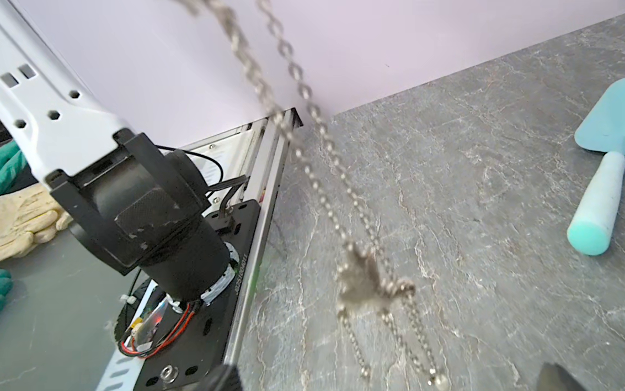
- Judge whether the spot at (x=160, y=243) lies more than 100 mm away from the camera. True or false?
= True.
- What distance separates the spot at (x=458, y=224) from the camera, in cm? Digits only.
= 30.6
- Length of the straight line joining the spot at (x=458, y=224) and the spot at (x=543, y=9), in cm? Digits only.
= 38.3
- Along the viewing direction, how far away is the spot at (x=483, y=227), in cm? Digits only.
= 29.1
